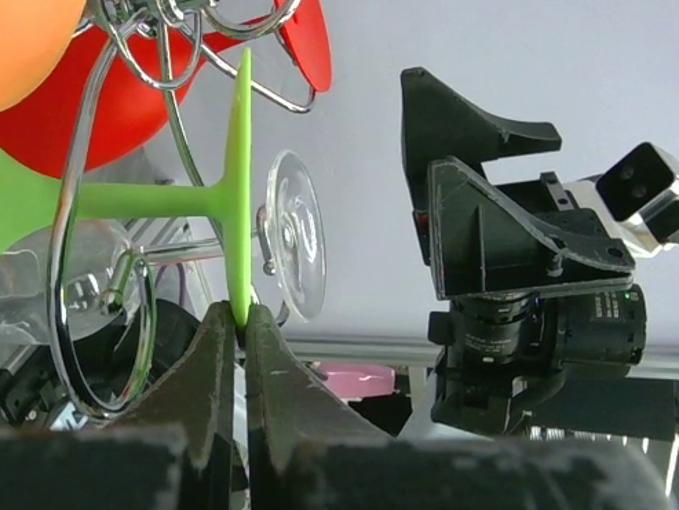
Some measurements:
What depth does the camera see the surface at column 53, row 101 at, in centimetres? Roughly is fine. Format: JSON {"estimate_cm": 27}
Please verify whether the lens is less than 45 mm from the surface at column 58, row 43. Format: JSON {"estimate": false}
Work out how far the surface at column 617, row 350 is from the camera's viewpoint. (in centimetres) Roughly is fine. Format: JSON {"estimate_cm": 41}
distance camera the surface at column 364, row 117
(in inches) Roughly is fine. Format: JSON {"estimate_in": 28}
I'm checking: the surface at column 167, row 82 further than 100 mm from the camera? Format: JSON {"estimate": true}
